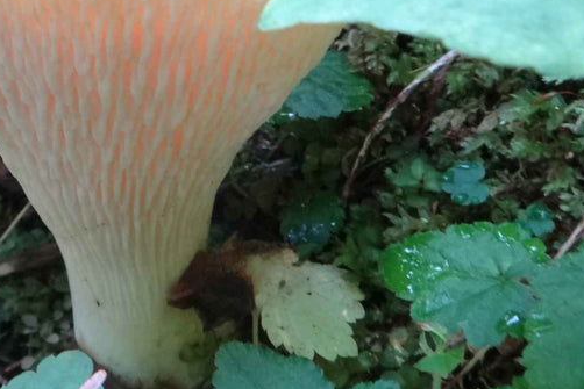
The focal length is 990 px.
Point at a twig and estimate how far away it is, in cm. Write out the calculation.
Position in the image: (391, 110)
Edge pixels: (342, 196), (449, 49)
Size in the image = sqrt((449 - 342)**2 + (196 - 49)**2) = 182 px
Real size ~ 4.7 cm
Depth = focal length * real size / size in the image = 990 * 4.7 / 182 = 25.6 cm
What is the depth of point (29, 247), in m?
0.290
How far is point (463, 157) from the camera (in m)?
0.245
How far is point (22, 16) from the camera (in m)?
0.169
